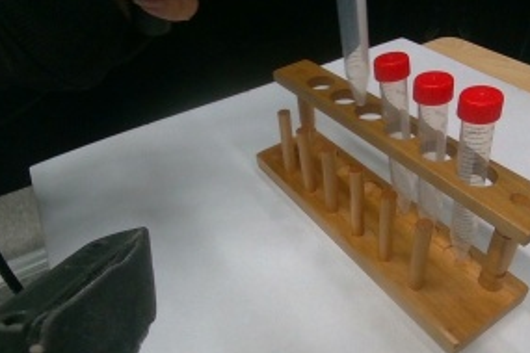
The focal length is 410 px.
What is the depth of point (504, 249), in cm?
22.6
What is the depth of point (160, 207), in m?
0.359
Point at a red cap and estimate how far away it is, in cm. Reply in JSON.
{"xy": [480, 108], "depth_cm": 19.3}
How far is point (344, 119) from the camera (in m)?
0.282
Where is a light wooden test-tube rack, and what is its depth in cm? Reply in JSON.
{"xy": [454, 294], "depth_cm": 25.3}
